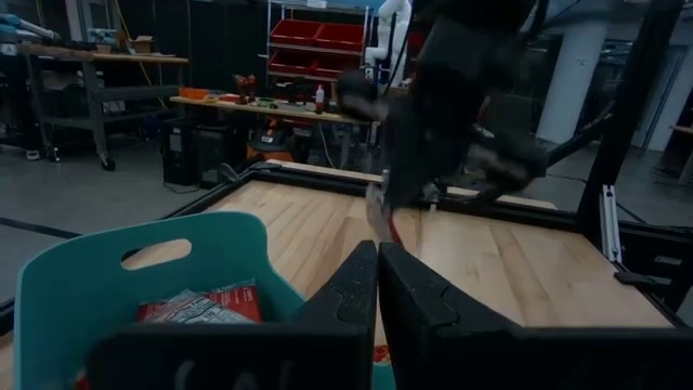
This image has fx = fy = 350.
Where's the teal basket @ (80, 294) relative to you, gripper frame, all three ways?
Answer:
23.2 cm left, 11.7 cm down and 14.5 cm forward
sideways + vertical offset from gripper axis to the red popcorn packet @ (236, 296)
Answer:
12.2 cm left and 15.4 cm down
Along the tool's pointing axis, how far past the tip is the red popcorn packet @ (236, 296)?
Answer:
about 19.6 cm
